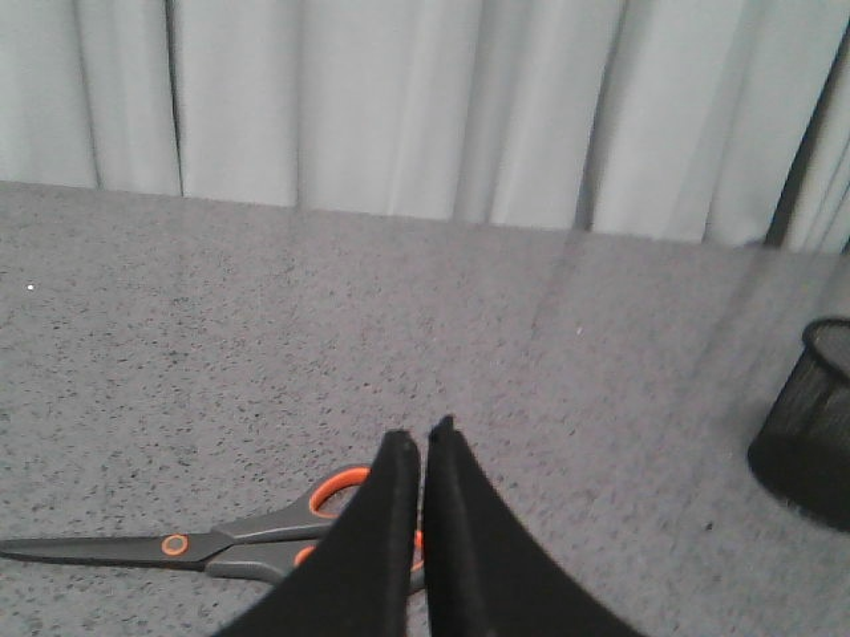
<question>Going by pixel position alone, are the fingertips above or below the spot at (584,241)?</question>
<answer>below</answer>
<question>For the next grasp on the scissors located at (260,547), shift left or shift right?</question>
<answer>left</answer>
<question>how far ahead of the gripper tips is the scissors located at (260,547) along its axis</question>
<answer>about 6.0 inches</answer>
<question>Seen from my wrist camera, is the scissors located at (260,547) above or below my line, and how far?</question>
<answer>down 5.9 inches</answer>
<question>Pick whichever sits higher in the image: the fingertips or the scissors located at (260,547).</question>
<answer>the fingertips</answer>
